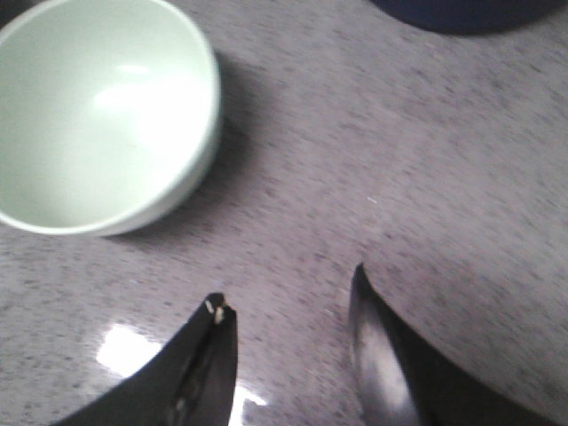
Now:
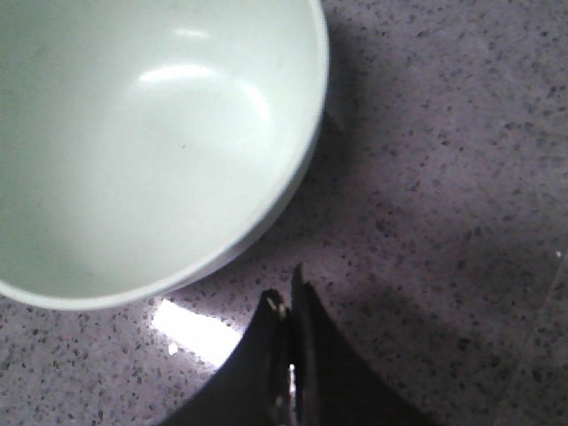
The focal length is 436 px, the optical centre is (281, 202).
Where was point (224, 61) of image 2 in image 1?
[157, 88]
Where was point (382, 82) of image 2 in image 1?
[264, 101]
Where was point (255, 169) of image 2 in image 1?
[182, 159]
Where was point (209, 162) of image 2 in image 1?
[150, 157]
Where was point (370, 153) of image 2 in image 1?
[258, 145]
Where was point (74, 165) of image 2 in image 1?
[51, 162]
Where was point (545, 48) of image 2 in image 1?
[360, 77]
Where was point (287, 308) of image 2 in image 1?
on the gripper
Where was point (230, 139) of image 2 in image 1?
[164, 141]
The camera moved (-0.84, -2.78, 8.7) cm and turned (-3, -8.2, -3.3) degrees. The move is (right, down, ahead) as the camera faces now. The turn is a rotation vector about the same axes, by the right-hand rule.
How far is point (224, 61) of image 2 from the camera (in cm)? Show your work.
In image 1: (157, 88)
Lens distortion: small
Without the rotation = (157, 88) rotated by (3, 8.2, 3.3) degrees = (228, 62)
Disparity in x = 228 − 224 = 4 px, too small to triangulate
Estimated depth ≈ 18.2 cm
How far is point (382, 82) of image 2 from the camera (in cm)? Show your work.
In image 1: (264, 101)
Lens distortion: small
Without the rotation = (264, 101) rotated by (3, 8.2, 3.3) degrees = (333, 77)
Disparity in x = 333 − 382 = -49 px
Pixels from centre = 333 − 281 = 52 px
Depth = (focal length × move right − pixels from centre × move ahead) ÷ disparity = (436 × (-0.84) − 52 × 8.7) ÷ (-49) = (-366.24 − 452.4) ÷ (-49) = -818.64 ÷ (-49) = 16.7 cm
